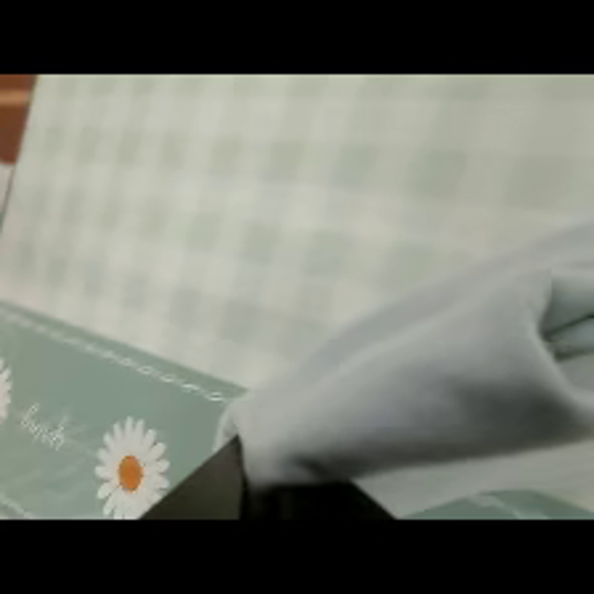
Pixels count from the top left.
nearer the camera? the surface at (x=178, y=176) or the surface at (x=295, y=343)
The surface at (x=295, y=343).

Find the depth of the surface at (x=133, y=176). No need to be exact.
28 inches.

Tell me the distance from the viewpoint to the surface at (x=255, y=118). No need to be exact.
24 inches.

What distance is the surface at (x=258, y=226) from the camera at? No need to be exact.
23 inches.

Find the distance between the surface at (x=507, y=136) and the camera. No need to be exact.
18 inches.

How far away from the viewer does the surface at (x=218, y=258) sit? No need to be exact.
24 inches.

